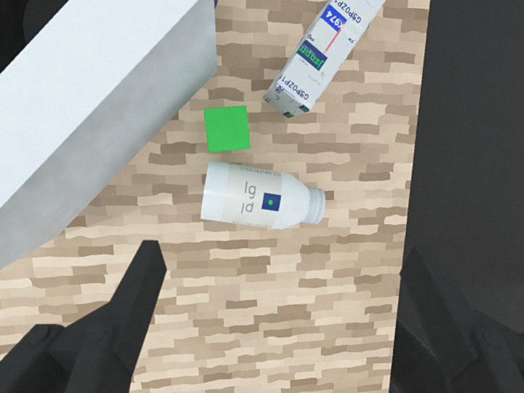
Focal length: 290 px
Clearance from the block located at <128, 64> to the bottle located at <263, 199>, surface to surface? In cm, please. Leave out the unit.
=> 4.4
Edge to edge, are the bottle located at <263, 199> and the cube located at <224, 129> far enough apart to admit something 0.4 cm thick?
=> yes
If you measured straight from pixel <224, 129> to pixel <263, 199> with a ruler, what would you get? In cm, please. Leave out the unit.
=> 5.9
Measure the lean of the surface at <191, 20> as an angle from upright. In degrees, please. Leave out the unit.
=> 0
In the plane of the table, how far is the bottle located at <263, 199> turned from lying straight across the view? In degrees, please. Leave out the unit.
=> 10
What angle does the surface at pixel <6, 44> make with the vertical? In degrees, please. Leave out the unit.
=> 6
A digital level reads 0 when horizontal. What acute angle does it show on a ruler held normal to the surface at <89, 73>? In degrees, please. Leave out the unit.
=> 90
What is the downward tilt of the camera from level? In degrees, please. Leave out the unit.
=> 76
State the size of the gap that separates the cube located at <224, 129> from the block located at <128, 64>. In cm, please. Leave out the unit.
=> 1.6
